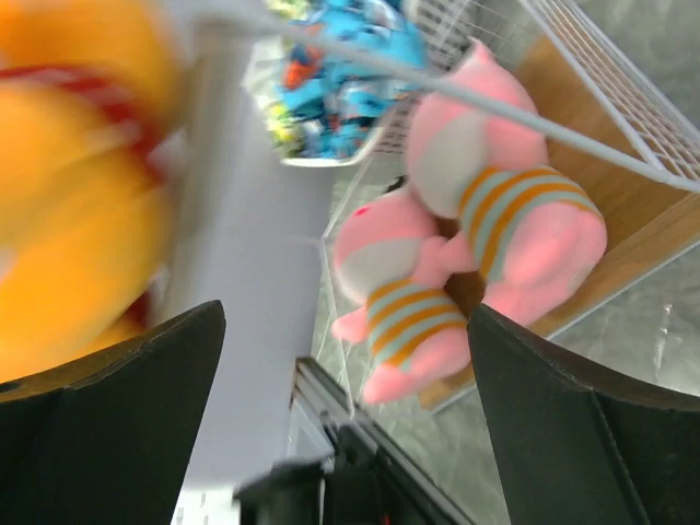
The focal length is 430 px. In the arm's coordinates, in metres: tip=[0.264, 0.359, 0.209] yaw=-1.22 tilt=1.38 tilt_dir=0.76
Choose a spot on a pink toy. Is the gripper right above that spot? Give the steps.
Pink toy: pixel (389, 268)
Where the gripper would land: (674, 332)
Gap right in the image ~ -0.161 m
Gap up in the image ~ 0.060 m
Image right, in the arm's axes = (cos(yaw), sin(yaw)) = (cos(-1.22), sin(-1.22)) = (0.344, -0.939)
Image up, in the arm's axes = (-sin(yaw), cos(yaw)) = (0.939, 0.344)
Move = gap right * image right + gap up * image up = -0.161 * (0.344, -0.939) + 0.060 * (0.939, 0.344) = (0.001, 0.172) m
Goal = tip + move = (0.264, 0.359) + (0.001, 0.172) = (0.265, 0.531) m
Length of the move = sqrt(0.001**2 + 0.172**2) = 0.172 m
Lined up (within 0.02 m)? 0.172 >= 0.02, so no
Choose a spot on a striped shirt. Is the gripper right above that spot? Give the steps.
Striped shirt: pixel (407, 312)
Where the gripper would land: (674, 332)
Gap right in the image ~ -0.147 m
Gap up in the image ~ 0.024 m
Image right, in the arm's axes = (cos(yaw), sin(yaw)) = (cos(-1.22), sin(-1.22)) = (0.344, -0.939)
Image up, in the arm's axes = (-sin(yaw), cos(yaw)) = (0.939, 0.344)
Move = gap right * image right + gap up * image up = -0.147 * (0.344, -0.939) + 0.024 * (0.939, 0.344) = (-0.028, 0.146) m
Goal = tip + move = (0.264, 0.359) + (-0.028, 0.146) = (0.236, 0.505) m
Length of the move = sqrt((-0.028)**2 + 0.146**2) = 0.149 m
Lined up (within 0.02 m)? 0.149 >= 0.02, so no
